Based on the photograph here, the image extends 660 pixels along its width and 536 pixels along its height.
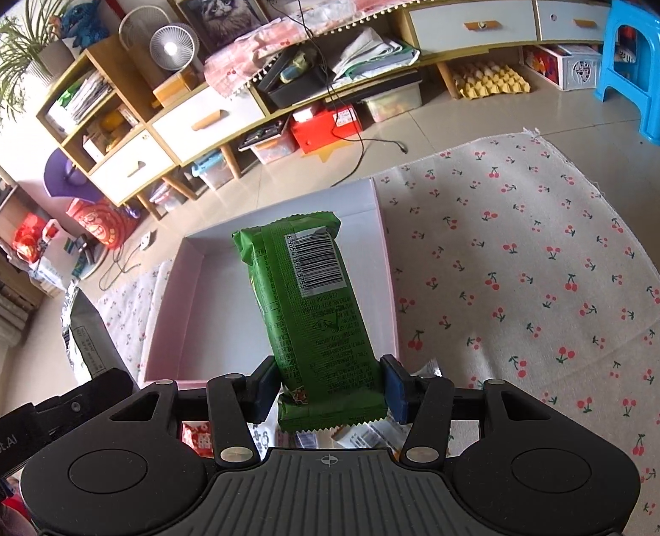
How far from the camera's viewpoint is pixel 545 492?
0.036 meters

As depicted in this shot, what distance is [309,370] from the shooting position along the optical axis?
11.6cm

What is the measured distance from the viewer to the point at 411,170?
14.28 inches

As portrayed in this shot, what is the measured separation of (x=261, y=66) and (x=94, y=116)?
71.2cm

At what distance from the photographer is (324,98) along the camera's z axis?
3.065 ft

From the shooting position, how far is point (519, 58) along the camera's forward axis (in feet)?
3.210

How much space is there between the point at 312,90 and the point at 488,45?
24.45 inches

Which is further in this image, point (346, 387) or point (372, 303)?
point (372, 303)

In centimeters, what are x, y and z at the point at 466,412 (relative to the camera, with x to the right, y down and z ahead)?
(4.0, 4.2, 8.0)

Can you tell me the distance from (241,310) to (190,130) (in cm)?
89.2

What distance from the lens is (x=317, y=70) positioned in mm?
856

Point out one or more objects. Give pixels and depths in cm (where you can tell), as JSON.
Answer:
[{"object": "green snack pack", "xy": [313, 307], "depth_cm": 12.1}, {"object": "cherry-print cloth", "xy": [541, 265], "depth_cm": 23.8}, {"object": "pink box", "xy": [389, 282]}]

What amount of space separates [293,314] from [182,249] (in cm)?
30.6

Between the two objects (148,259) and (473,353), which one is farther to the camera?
(148,259)

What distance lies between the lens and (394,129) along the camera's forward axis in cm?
97.9

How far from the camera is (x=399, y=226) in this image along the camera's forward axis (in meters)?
0.324

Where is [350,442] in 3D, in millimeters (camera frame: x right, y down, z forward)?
(14, 123, 200)

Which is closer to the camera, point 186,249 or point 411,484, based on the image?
point 411,484
